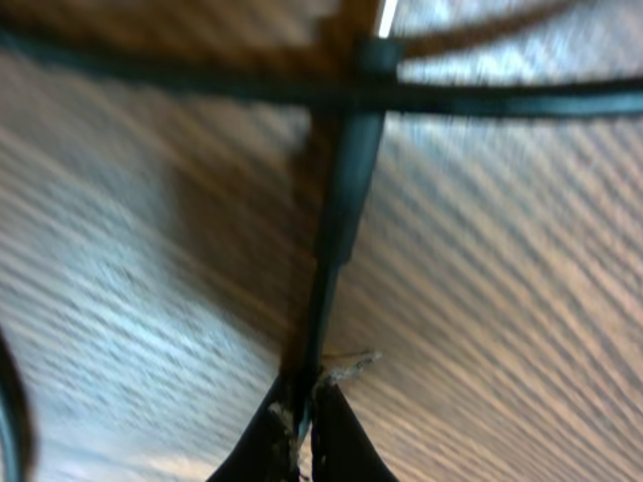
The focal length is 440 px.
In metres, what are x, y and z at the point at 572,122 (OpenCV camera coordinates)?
(0.041, -0.019, 0.071)

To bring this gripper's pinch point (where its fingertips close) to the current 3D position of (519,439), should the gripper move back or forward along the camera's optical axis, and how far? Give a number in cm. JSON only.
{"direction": "forward", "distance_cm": 1.7}

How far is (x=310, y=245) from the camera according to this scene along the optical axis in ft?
0.256

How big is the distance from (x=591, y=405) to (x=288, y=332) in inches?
3.11

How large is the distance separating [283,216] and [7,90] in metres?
0.045

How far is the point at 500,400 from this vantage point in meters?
0.104

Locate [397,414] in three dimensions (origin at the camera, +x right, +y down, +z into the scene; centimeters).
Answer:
(1.8, 4.1, 10.3)

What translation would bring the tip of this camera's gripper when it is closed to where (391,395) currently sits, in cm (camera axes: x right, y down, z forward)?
(1.9, 0.2, 0.5)

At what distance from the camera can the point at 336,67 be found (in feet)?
0.209

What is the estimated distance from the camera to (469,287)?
0.283 feet

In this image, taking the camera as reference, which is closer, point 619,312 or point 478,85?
point 478,85

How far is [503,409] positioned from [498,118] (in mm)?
72

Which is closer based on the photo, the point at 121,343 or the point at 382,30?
the point at 382,30

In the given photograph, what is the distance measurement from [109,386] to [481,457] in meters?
0.094

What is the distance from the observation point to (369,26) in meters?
0.061

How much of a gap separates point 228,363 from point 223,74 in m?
0.057

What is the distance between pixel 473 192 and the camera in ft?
0.248

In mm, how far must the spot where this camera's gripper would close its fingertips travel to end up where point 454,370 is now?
33

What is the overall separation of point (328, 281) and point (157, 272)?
0.103 ft

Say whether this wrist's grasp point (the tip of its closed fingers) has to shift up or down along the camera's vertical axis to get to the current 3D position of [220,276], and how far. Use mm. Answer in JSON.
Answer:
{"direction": "up", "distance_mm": 27}

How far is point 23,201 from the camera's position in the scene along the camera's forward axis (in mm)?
69

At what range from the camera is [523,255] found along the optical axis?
0.274 ft

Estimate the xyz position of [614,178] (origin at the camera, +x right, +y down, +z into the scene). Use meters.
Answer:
(0.051, -0.011, 0.077)

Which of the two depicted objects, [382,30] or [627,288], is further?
[627,288]

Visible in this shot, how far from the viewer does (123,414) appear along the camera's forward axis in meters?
0.095
